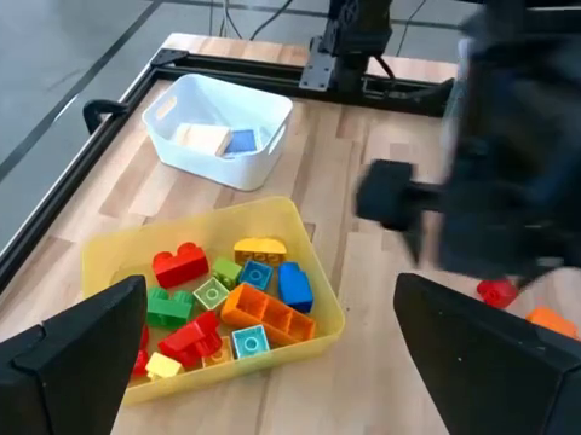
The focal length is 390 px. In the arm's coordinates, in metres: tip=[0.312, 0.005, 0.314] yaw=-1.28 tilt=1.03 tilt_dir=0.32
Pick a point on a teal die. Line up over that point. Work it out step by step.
Teal die: pixel (249, 338)
Spot straight below the gripper: below the picture
Gap right in the picture ≈ -0.011 m
Gap up in the picture ≈ 0.100 m
Picture right, in the arm's axes = (cos(yaw), sin(yaw)) = (cos(-1.28), sin(-1.28)) = (0.287, -0.958)
Picture up, in the arm's axes = (-sin(yaw), cos(yaw)) = (0.958, 0.287)
Move = gap right × picture right + gap up × picture up = -0.011 × (0.287, -0.958) + 0.100 × (0.958, 0.287) = (0.093, 0.039) m
Target = tip + move = (0.312, 0.005) + (0.093, 0.039) = (0.405, 0.044) m
Length of the move = √(0.093² + 0.039²) = 0.101 m
Lined up to begin with (within 0.02 m)? 0.101 ≥ 0.02, so no
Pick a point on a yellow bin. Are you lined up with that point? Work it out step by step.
Yellow bin: pixel (118, 254)
Spot straight below the gripper: below the picture
Gap right in the picture ≈ -0.172 m
Gap up in the picture ≈ 0.216 m
Picture right, in the arm's axes = (cos(yaw), sin(yaw)) = (cos(-1.28), sin(-1.28)) = (0.287, -0.958)
Picture up, in the arm's axes = (-sin(yaw), cos(yaw)) = (0.958, 0.287)
Move = gap right × picture right + gap up × picture up = -0.172 × (0.287, -0.958) + 0.216 × (0.958, 0.287) = (0.158, 0.227) m
Target = tip + move = (0.312, 0.005) + (0.158, 0.227) = (0.470, 0.232) m
Length of the move = √(0.158² + 0.227²) = 0.277 m
Lined up (within 0.02 m)? 0.277 ≥ 0.02, so no
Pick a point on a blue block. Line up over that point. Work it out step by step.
Blue block: pixel (295, 291)
Spot straight below the gripper: below the picture
Gap right in the picture ≈ 0.042 m
Gap up in the picture ≈ 0.160 m
Picture right, in the arm's axes = (cos(yaw), sin(yaw)) = (cos(-1.28), sin(-1.28)) = (0.287, -0.958)
Picture up, in the arm's axes = (-sin(yaw), cos(yaw)) = (0.958, 0.287)
Move = gap right × picture right + gap up × picture up = 0.042 × (0.287, -0.958) + 0.160 × (0.958, 0.287) = (0.165, 0.006) m
Target = tip + move = (0.312, 0.005) + (0.165, 0.006) = (0.477, 0.011) m
Length of the move = √(0.165² + 0.006²) = 0.165 m
Lined up to begin with (within 0.02 m)? 0.165 ≥ 0.02, so no
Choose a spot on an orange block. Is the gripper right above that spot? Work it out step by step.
Orange block: pixel (252, 308)
Spot straight below the gripper: below the picture
Gap right in the picture ≈ -0.007 m
Gap up in the picture ≈ 0.136 m
Picture right, in the arm's axes = (cos(yaw), sin(yaw)) = (cos(-1.28), sin(-1.28)) = (0.287, -0.958)
Picture up, in the arm's axes = (-sin(yaw), cos(yaw)) = (0.958, 0.287)
Move = gap right × picture right + gap up × picture up = -0.007 × (0.287, -0.958) + 0.136 × (0.958, 0.287) = (0.128, 0.046) m
Target = tip + move = (0.312, 0.005) + (0.128, 0.046) = (0.440, 0.051) m
Length of the move = √(0.128² + 0.046²) = 0.136 m
Lined up (within 0.02 m)? 0.136 ≥ 0.02, so no
